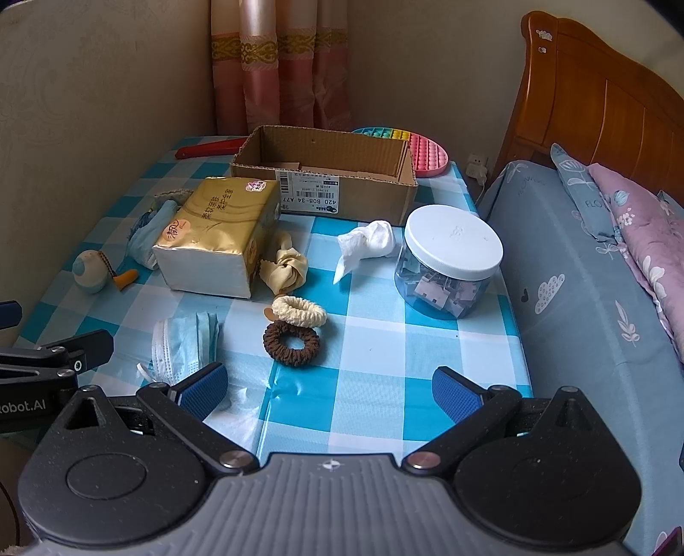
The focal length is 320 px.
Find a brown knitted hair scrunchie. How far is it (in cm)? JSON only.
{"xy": [288, 356], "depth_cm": 25.0}
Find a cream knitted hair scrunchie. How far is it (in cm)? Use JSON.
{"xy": [298, 311], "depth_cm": 25.6}
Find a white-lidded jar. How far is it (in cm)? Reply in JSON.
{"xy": [449, 255], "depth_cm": 25.9}
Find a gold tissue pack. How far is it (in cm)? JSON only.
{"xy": [210, 248], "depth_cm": 26.0}
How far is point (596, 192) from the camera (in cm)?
68.6
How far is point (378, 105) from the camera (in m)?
1.056
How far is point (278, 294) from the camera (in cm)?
29.8
